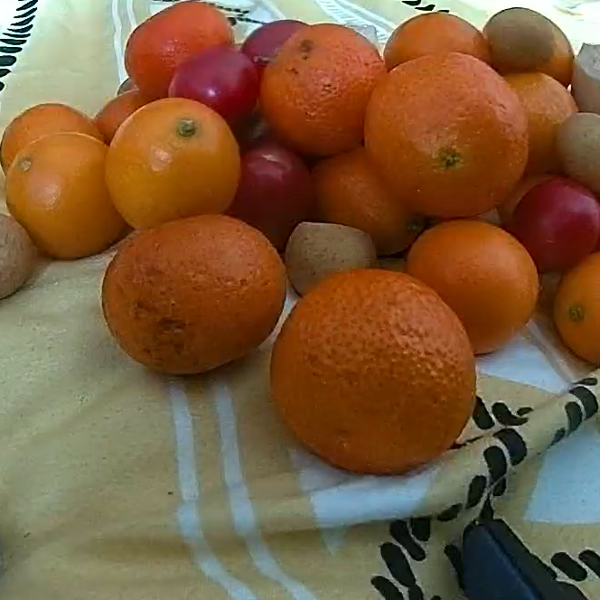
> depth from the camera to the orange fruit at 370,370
9.4 centimetres
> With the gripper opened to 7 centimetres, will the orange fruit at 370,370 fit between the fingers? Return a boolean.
true
